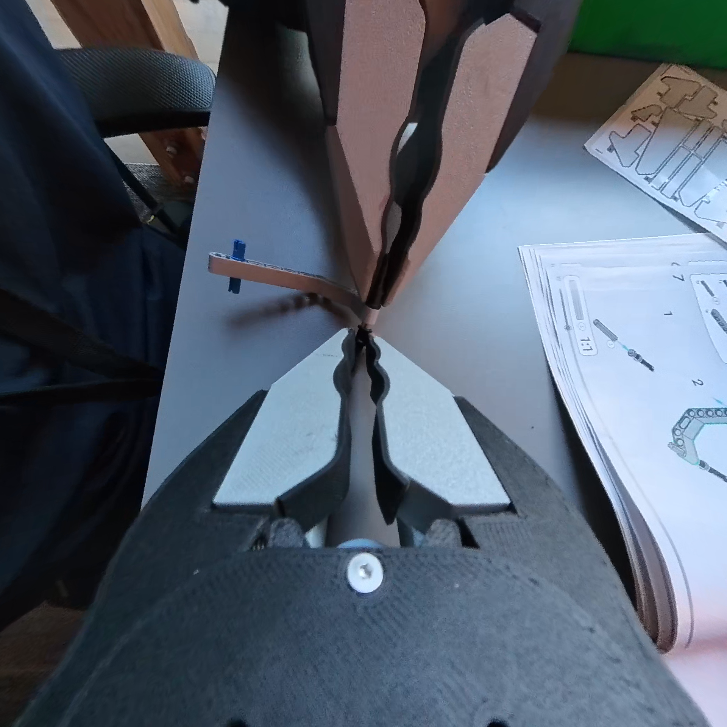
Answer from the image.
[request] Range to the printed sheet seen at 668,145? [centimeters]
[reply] Roughly 20.0cm from the viewpoint.
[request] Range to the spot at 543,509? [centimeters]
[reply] Roughly 6.4cm from the viewpoint.
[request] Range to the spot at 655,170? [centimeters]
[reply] Roughly 19.5cm from the viewpoint.
